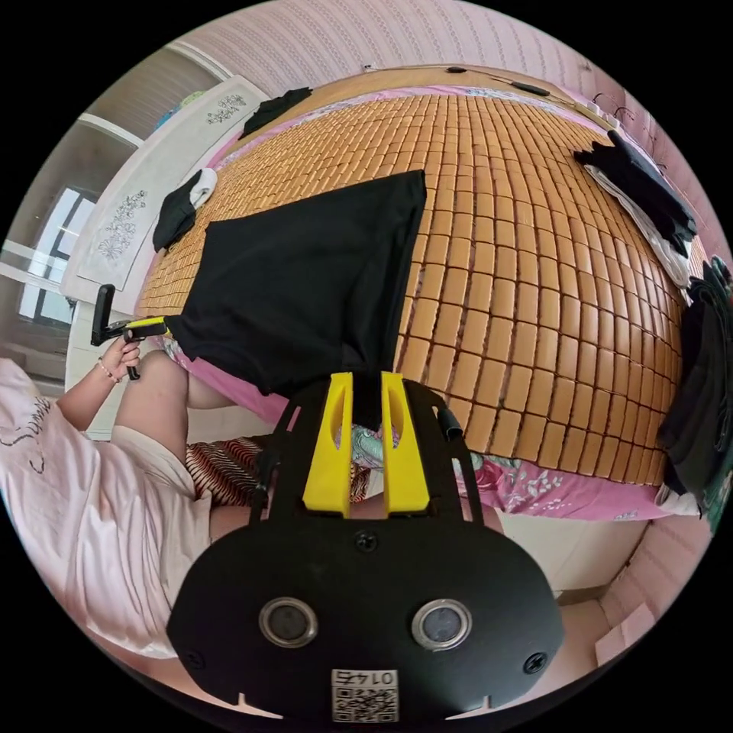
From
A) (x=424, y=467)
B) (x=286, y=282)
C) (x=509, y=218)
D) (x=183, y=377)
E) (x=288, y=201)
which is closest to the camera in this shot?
(x=424, y=467)

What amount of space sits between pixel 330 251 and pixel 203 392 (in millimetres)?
483

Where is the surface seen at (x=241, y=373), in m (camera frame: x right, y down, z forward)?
(-0.150, -0.002, 0.226)

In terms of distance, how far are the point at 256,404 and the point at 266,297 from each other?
13.1 cm

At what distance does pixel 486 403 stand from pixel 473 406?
0.036ft

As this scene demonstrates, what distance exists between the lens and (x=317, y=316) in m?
0.194

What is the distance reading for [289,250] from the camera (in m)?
0.226

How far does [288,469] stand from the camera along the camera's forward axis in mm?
66

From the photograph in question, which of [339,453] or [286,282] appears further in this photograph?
[286,282]

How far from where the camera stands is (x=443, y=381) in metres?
0.161

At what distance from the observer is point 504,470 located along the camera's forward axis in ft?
0.459

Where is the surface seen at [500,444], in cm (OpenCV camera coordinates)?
(10.0, 5.3, 14.0)

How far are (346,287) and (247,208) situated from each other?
379 millimetres

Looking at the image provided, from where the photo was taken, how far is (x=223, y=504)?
9.32 inches

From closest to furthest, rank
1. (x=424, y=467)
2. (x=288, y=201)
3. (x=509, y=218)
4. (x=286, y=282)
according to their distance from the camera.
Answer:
(x=424, y=467), (x=509, y=218), (x=286, y=282), (x=288, y=201)

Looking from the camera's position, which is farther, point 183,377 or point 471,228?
point 183,377

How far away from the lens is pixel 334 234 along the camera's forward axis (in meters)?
0.202

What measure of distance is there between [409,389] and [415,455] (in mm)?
37

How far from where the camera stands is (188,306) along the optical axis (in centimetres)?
28.8

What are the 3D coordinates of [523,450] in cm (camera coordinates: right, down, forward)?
(11.9, 5.8, 13.3)

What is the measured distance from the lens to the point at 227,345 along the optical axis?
237mm

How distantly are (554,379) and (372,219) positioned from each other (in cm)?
22.2

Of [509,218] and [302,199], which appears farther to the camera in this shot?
[302,199]
